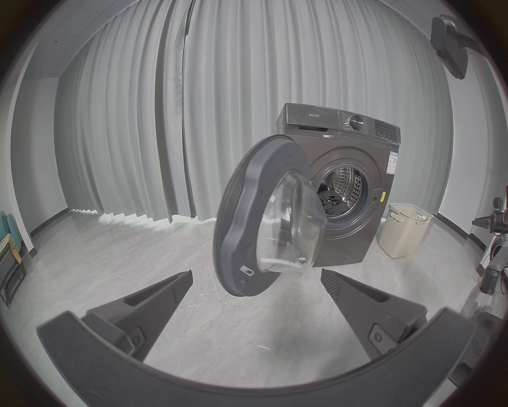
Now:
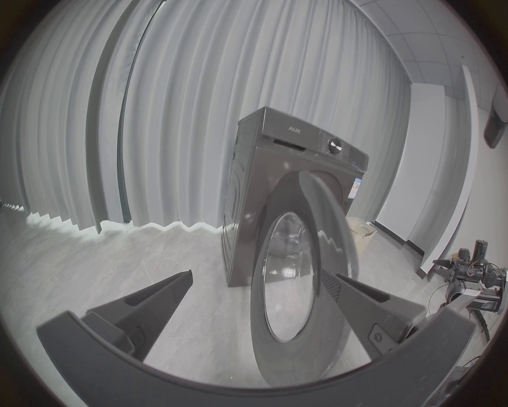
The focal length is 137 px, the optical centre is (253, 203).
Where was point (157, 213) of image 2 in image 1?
[218, 207]
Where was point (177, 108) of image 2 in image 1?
[225, 120]
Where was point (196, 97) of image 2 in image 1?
[239, 108]
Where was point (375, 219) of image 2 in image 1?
[438, 210]
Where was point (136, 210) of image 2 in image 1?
[200, 207]
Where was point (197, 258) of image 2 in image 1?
hidden
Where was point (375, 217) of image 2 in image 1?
[437, 208]
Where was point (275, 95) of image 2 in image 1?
[305, 90]
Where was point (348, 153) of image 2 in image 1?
[374, 126]
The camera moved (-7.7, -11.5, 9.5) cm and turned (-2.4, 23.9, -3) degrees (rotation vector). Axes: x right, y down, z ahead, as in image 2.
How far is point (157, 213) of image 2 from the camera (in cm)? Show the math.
Match in image 1: (218, 207)
Lens distortion: too large to triangulate
Depth: about 89.6 cm
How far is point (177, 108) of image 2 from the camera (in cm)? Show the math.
Match in image 1: (225, 120)
Lens distortion: too large to triangulate
Depth: about 67.0 cm
